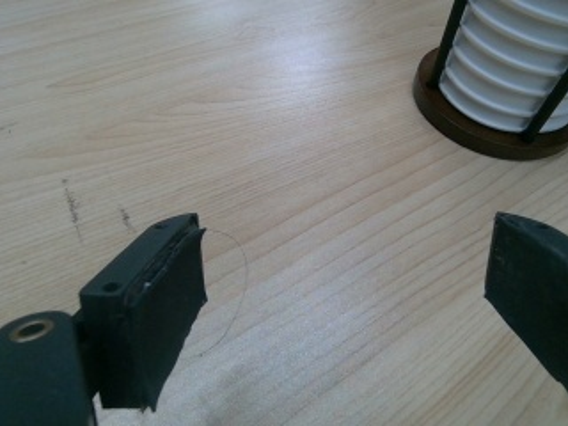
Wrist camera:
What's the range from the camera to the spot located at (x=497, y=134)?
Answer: Around 21.4 cm
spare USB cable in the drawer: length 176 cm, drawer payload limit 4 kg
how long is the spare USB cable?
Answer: 176 cm
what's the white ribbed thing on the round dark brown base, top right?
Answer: looks like a small lantern or lamp
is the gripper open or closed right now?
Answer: open
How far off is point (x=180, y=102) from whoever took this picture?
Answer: Around 23.8 cm
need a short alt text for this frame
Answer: Two dark gripper fingers over a light wood-grain tabletop, with a white ribbed object on a brown base at the upper right.
